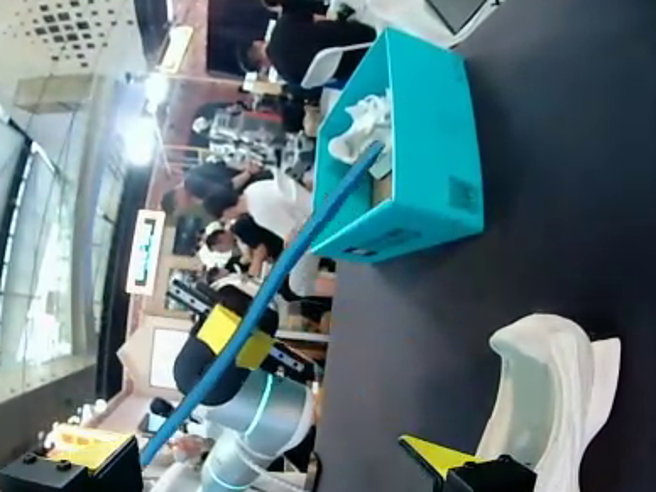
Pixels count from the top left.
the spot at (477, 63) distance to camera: 0.47 metres
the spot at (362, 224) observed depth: 0.48 metres
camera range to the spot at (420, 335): 0.54 metres
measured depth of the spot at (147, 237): 6.28 metres
